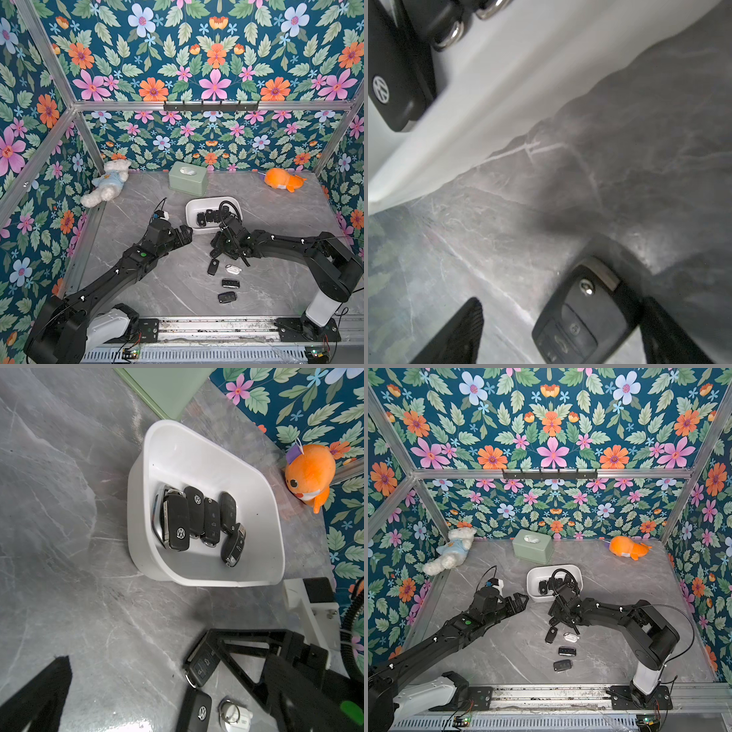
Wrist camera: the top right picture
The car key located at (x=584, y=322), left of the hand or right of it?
right
